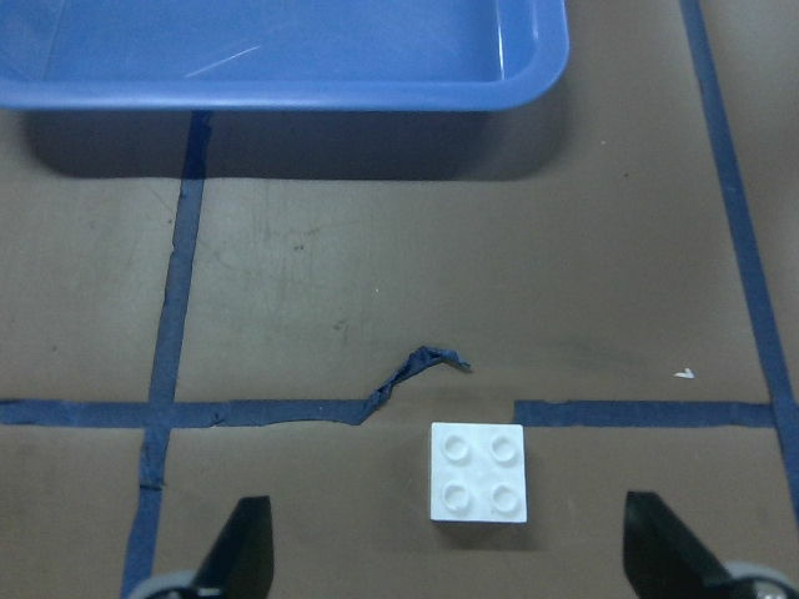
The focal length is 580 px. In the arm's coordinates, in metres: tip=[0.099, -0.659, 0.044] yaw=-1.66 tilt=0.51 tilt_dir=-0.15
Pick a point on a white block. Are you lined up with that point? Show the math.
White block: at (476, 458)
Going straight down, the gripper lands at: (435, 514)
Error right in the picture ≈ 0.015 m
Error up in the picture ≈ 0.017 m
Picture right, in the arm's axes = (cos(yaw), sin(yaw)) = (cos(-1.66), sin(-1.66)) = (-0.089, -0.996)
Picture up, in the arm's axes = (-sin(yaw), cos(yaw)) = (0.996, -0.089)
Move = error right × picture right + error up × picture up = 0.015 × (-0.089, -0.996) + 0.017 × (0.996, -0.089) = (0.016, -0.016) m
Target = tip + move = (0.099, -0.659) + (0.016, -0.016) = (0.115, -0.675) m
Length of the move = √(0.016² + (-0.016)²) = 0.023 m
Lined up (within 0.02 m)? 0.023 ≥ 0.02, so no
